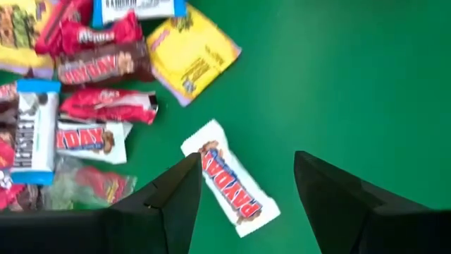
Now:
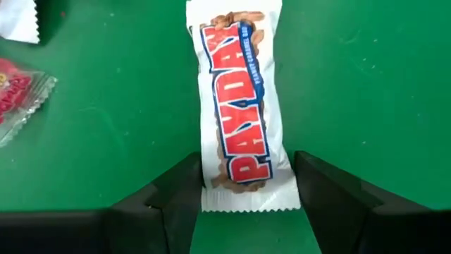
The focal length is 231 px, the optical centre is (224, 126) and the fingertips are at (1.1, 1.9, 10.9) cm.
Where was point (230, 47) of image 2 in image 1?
[213, 163]
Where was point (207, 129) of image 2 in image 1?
[221, 204]
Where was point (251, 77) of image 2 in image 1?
[227, 172]
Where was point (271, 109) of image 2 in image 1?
[244, 179]
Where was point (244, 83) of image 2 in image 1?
[226, 176]
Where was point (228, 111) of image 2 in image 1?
[226, 190]
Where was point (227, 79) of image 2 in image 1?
[218, 178]
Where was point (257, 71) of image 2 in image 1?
[228, 168]
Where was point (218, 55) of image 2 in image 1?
[209, 169]
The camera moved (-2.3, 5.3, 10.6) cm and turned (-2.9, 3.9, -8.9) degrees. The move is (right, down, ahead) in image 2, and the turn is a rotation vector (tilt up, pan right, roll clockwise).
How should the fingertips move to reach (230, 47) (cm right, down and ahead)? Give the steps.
Same point in image 1: (213, 163)
Lens distortion: small
Without the rotation = (213, 163) rotated by (2.9, -3.9, 8.9) degrees = (193, 148)
Parallax in y = 148 - 47 = 101 px
Pixels from centre = 148 - 126 = 22 px
Depth = (focal length × move down - pixels from centre × move ahead) / parallax = (231 × 5.3 - 22 × 10.6) / 101 = (1224.3 - 233.2) / 101 = 991.1 / 101 = 9.8 cm
Right of the camera = (x - centre x) × depth / focal length = (230 - 224) × 9.8 / 231 = 0.3 cm
Down from the camera = (y - centre y) × depth / focal length = (47 - 126) × 9.8 / 231 = -3.4 cm
From the fingertips = (right, down, depth) - fingertips = (0.3, -3.4, 9.8) - (1.1, 1.9, 10.9) = (-0.8, -5.3, -1.1) cm
Between the fingers? no
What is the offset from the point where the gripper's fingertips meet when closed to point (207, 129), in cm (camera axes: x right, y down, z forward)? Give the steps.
Same point in image 1: (221, 204)
Lens distortion: small
Without the rotation = (221, 204) rotated by (2.9, -3.9, 8.9) degrees = (194, 189)
Parallax in y = 189 - 129 = 60 px
Pixels from centre = 189 - 126 = 63 px
Depth = (focal length × move down - pixels from centre × move ahead) / parallax = (231 × 5.3 - 63 × 10.6) / 60 = (1224.3 - 667.8) / 60 = 556.5 / 60 = 9.3 cm
Right of the camera = (x - centre x) × depth / focal length = (207 - 224) × 9.3 / 231 = -0.7 cm
Down from the camera = (y - centre y) × depth / focal length = (129 - 126) × 9.3 / 231 = 0.1 cm
From the fingertips = (right, down, depth) - fingertips = (-0.7, 0.1, 9.3) - (1.1, 1.9, 10.9) = (-1.8, -1.8, -1.6) cm
Between the fingers? no
